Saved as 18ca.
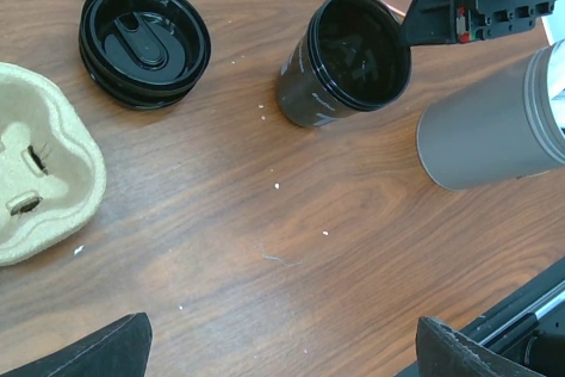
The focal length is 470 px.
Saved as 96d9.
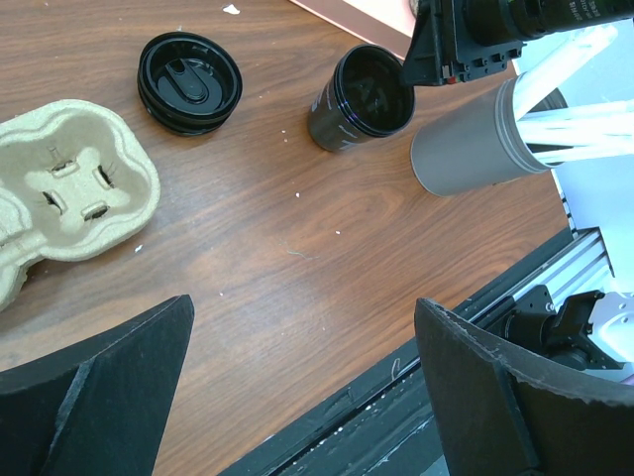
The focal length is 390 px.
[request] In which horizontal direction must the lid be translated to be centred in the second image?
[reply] Right.
